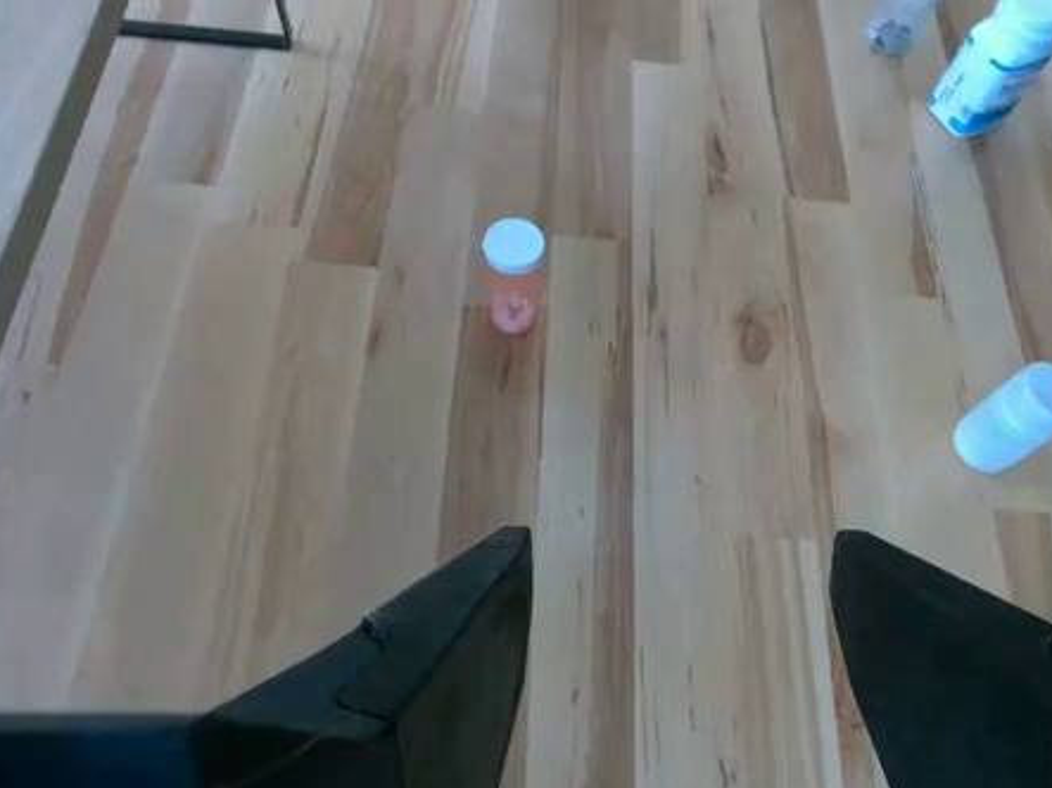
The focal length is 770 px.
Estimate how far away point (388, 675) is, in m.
0.065
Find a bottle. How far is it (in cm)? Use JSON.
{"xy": [1036, 404], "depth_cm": 34.3}
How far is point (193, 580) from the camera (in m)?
0.319
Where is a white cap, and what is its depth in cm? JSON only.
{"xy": [514, 238], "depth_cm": 34.0}
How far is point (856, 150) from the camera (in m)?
0.475
